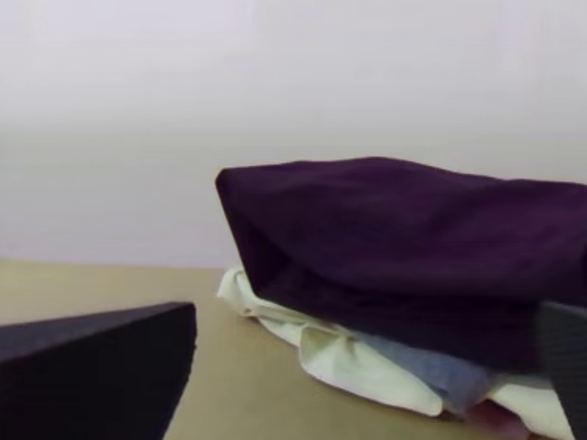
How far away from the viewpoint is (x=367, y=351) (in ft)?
1.147

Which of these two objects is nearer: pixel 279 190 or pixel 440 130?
pixel 279 190

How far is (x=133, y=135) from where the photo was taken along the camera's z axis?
63.2 centimetres

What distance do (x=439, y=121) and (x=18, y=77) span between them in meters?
0.539

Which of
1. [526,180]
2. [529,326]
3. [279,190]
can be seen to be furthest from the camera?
[279,190]

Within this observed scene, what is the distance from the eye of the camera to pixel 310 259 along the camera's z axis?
1.129 ft

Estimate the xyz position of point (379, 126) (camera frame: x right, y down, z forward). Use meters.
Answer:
(0.101, -0.111, 0.624)

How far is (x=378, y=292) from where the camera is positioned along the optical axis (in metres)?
0.305

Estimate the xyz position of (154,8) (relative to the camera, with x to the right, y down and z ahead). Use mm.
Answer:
(-172, -245, 590)

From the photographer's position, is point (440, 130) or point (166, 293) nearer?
point (166, 293)

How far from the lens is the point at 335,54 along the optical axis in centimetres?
60.1

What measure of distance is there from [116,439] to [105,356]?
0.047 ft

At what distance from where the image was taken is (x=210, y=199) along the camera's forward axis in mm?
650

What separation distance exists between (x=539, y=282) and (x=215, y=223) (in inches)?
18.93

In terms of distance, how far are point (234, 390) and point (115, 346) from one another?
28.9 cm

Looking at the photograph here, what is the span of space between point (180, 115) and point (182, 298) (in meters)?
0.237

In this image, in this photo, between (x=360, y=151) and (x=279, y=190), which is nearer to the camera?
(x=279, y=190)

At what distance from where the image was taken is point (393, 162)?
16.32 inches

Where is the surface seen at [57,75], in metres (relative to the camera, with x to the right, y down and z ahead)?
(-0.302, -0.173, 0.614)

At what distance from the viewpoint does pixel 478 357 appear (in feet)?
0.868

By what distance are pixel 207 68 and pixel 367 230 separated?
1.195 feet

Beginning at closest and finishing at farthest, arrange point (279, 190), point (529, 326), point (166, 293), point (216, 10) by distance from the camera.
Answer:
point (529, 326) < point (279, 190) < point (166, 293) < point (216, 10)

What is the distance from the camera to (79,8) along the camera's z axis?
0.591 m
